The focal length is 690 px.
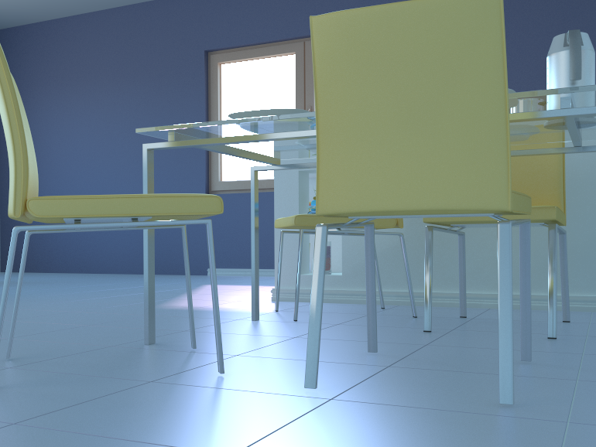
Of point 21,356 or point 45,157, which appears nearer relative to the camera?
point 21,356

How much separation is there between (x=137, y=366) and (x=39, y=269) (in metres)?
5.71

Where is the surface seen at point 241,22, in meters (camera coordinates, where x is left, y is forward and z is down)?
(0.48, 5.92, -1.72)

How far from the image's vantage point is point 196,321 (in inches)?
96.2

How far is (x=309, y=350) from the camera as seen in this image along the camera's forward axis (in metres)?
1.29

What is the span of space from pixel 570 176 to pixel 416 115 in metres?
1.76

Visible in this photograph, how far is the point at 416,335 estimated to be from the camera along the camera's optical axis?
205 centimetres

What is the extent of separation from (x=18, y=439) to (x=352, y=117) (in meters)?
0.78

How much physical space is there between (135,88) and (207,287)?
9.00 feet

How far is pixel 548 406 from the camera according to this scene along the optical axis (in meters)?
1.15

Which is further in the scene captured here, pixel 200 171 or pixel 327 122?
pixel 200 171

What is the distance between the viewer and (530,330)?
155cm

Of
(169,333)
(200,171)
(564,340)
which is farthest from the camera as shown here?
(200,171)

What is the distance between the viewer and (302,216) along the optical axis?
243 cm

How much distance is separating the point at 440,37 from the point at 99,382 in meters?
0.92

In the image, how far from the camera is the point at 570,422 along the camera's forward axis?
1048 mm

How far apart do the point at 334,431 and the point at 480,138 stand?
0.57m

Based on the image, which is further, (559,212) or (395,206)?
(559,212)

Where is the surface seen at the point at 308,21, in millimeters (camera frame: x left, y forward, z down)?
(-84, 5667, -1647)

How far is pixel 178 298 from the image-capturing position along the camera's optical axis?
3453mm

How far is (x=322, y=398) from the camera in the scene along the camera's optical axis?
3.98 feet

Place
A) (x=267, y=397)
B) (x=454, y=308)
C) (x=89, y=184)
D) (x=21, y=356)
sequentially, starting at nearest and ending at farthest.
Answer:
(x=267, y=397), (x=21, y=356), (x=454, y=308), (x=89, y=184)

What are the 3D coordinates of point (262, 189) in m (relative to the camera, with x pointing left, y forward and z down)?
(0.30, 5.87, -0.29)
